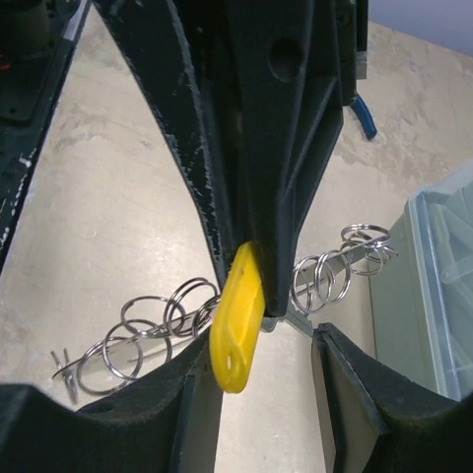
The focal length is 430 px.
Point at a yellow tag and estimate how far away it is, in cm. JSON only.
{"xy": [236, 319], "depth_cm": 11.4}
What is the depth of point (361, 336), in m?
0.424
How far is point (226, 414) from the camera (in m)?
0.351
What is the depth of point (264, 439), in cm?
35.2
